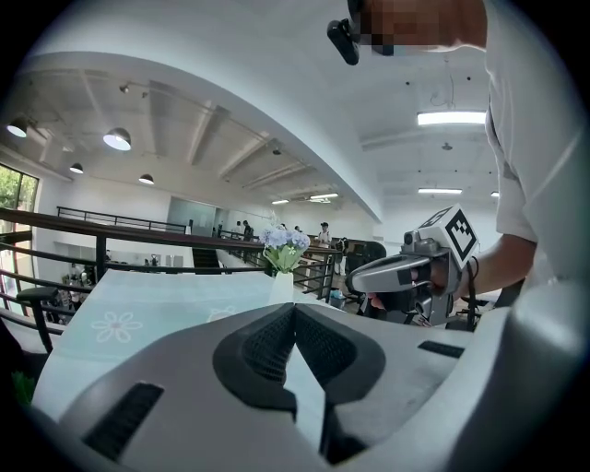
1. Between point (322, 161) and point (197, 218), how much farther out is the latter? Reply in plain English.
Something like 3.42 m.
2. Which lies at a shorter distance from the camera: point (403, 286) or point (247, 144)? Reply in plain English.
Going with point (403, 286).
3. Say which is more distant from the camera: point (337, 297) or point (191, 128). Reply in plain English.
Point (191, 128) is farther.
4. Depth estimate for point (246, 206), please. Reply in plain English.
Looks like 6.10 m.
